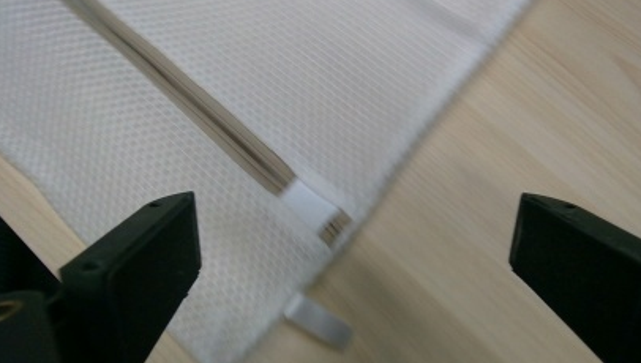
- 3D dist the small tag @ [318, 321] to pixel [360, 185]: 63 millimetres
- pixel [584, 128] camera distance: 162 millimetres
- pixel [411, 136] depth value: 162 millimetres
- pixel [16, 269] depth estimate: 167 millimetres
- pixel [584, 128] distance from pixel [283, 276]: 158 millimetres
